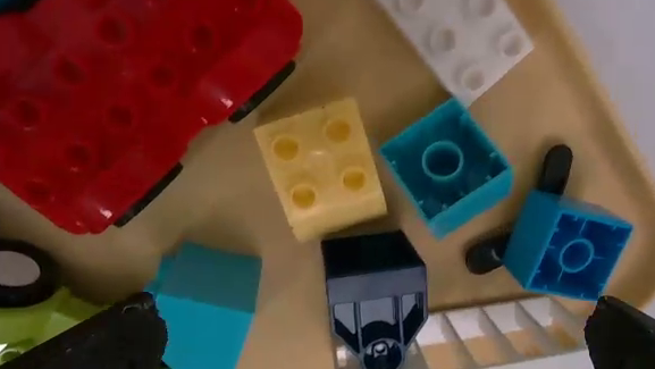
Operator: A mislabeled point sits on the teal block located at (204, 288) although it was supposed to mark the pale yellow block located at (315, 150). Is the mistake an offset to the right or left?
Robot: Left
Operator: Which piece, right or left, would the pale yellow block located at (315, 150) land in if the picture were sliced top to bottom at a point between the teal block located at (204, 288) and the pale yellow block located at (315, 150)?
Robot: Right
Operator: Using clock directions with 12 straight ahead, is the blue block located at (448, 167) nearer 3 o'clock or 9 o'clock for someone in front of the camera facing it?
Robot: 9 o'clock
